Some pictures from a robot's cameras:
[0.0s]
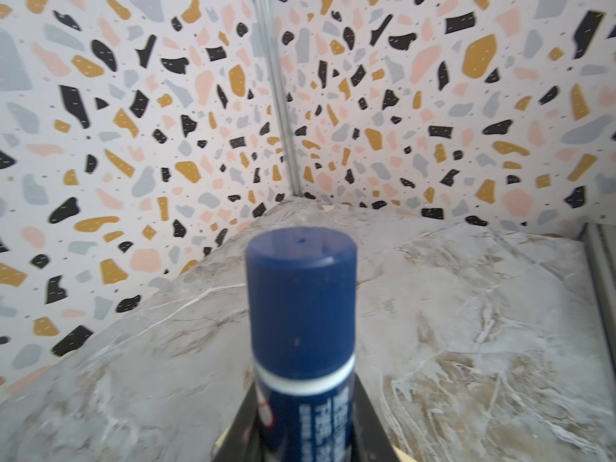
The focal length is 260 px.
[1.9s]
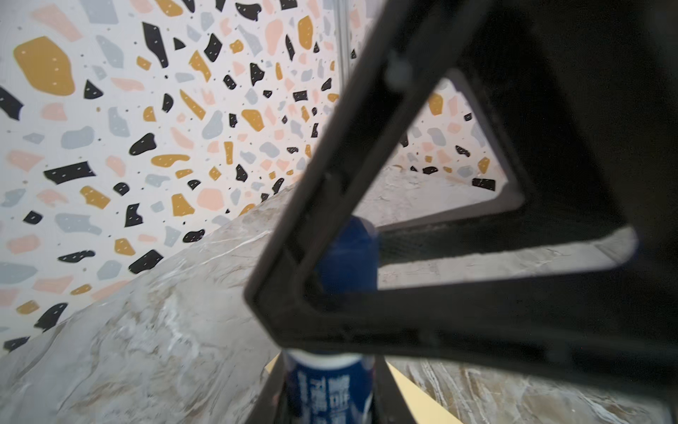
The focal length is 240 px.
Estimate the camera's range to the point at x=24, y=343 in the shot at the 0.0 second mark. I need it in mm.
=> 418
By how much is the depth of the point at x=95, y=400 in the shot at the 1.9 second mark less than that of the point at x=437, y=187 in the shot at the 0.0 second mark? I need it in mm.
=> 349
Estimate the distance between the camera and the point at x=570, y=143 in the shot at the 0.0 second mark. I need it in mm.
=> 486
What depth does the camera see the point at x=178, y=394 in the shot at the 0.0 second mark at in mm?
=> 355
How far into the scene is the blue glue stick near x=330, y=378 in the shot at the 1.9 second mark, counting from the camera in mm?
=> 56
